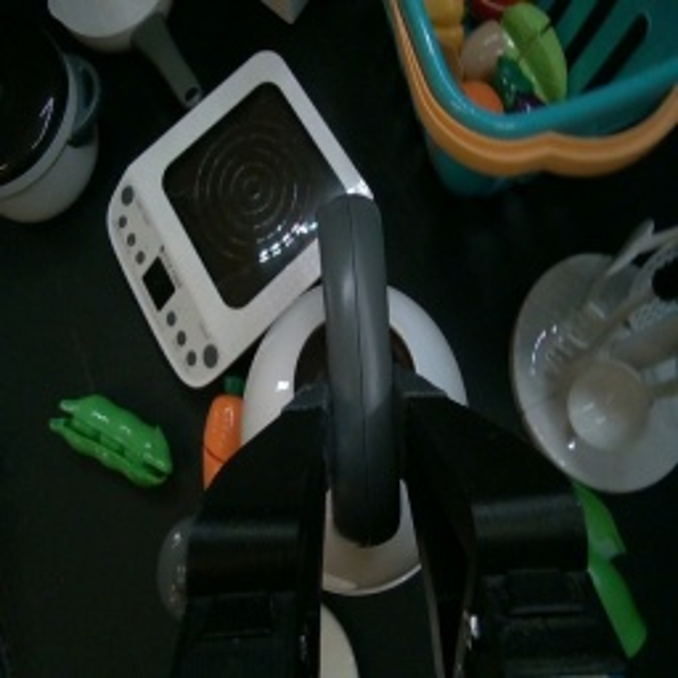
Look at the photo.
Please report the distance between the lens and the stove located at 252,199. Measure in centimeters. 32.1
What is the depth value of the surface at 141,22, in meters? 0.365
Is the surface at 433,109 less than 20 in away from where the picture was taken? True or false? true
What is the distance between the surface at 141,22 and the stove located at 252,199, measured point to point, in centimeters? 17.5
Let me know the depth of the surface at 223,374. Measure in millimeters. 324
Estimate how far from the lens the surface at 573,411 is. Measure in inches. 11.7
